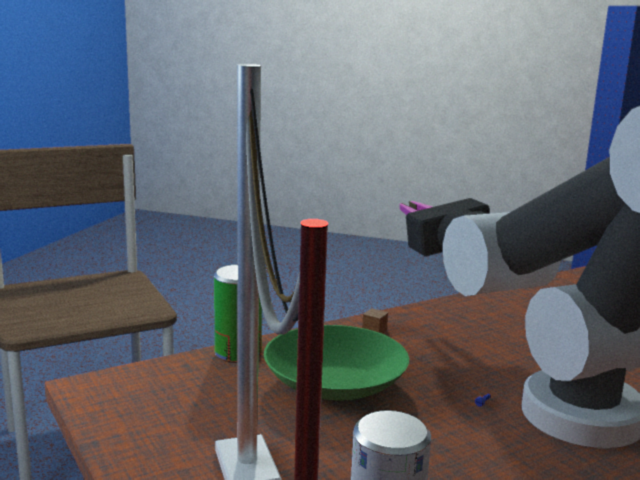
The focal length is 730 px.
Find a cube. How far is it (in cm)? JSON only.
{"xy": [375, 320], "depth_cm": 109.6}
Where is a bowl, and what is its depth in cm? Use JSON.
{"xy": [343, 361], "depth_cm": 100.1}
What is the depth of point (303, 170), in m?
4.326
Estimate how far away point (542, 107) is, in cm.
382.5
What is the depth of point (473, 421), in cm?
87.1
